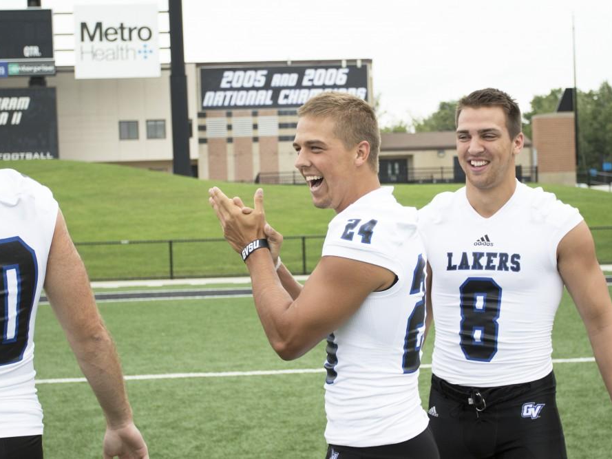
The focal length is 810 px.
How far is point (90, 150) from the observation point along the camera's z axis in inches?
2098

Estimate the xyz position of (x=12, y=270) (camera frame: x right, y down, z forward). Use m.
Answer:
(-0.87, 0.12, 2.41)

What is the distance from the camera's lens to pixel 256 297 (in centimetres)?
266

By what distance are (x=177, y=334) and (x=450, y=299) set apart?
824 centimetres

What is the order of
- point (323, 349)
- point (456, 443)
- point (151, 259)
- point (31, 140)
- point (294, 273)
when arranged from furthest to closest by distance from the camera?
point (31, 140)
point (151, 259)
point (294, 273)
point (323, 349)
point (456, 443)

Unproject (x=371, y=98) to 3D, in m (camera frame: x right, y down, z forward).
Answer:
(3.96, -7.96, 48.88)

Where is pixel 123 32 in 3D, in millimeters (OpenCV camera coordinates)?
(-9253, -9989, 41151)

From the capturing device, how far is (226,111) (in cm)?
5763

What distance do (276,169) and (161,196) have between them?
24.1m

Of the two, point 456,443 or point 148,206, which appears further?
point 148,206

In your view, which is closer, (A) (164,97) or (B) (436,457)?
(B) (436,457)

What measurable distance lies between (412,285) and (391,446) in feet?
1.72

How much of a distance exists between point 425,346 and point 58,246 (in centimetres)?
828

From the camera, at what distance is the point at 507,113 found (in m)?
3.78

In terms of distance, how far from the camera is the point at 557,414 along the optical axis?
3524 millimetres

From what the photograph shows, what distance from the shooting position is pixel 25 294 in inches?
96.7

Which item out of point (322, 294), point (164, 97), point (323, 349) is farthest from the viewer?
point (164, 97)

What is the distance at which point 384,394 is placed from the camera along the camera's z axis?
8.54 ft

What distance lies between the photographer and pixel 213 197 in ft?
9.27

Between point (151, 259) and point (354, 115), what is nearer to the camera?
point (354, 115)

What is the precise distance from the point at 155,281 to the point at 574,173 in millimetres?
31439

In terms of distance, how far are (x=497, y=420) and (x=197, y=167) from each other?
185ft

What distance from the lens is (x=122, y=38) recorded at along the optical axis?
41089mm
